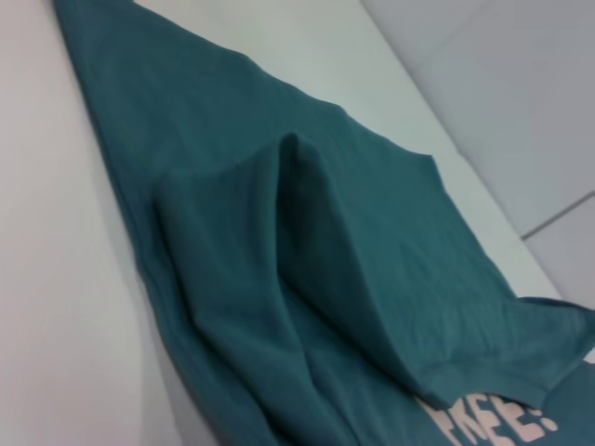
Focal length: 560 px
(1) What's the 3D distance the spot at pixel (203, 81) to the spot at pixel (209, 323)?
Solution: approx 0.226 metres
(2) I'd like to know the distance between the spot at pixel (24, 60) and the spot at pixel (66, 133).
Solution: It's about 0.048 metres.
(3) Need to know if the spot at pixel (20, 365) is further from the camera than the spot at pixel (66, 133). (Y/N)
Solution: N.
